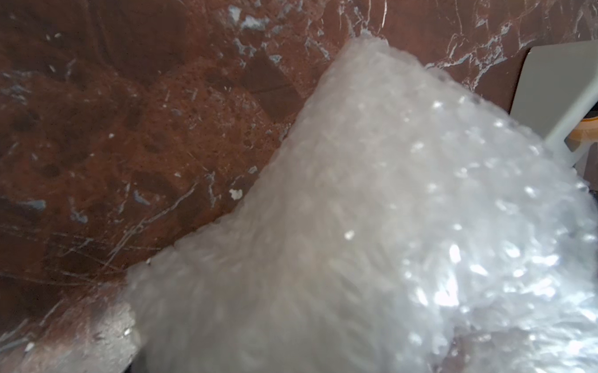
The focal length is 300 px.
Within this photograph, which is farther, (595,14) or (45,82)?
(595,14)

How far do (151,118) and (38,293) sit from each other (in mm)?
67

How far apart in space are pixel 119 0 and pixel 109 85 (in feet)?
0.095

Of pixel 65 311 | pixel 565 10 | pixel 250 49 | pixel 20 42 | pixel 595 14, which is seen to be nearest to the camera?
pixel 20 42

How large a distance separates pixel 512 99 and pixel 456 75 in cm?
8.5

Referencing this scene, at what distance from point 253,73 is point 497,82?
8.51 inches

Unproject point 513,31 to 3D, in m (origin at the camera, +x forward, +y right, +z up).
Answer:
(0.252, 0.174, 0.120)

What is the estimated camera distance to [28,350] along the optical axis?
0.318 feet

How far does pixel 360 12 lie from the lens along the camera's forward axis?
15.8 centimetres

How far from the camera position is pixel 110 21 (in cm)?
9.4

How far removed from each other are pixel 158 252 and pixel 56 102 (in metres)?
0.063

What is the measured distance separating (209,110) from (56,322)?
0.090 meters

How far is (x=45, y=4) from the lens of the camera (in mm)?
83

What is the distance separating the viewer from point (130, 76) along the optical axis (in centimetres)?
10.1

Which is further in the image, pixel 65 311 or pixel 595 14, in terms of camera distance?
pixel 595 14

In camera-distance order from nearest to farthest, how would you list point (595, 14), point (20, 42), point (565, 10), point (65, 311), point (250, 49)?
point (20, 42), point (65, 311), point (250, 49), point (565, 10), point (595, 14)

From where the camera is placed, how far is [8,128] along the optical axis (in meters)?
0.083

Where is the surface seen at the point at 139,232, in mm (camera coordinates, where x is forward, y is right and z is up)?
(111, -62, -16)

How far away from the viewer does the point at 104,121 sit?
98mm

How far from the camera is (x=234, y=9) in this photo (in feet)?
0.389

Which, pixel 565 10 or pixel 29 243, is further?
pixel 565 10

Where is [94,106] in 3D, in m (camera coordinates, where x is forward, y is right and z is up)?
(0.096, -0.072, 0.026)

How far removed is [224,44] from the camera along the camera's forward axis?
11.9 centimetres
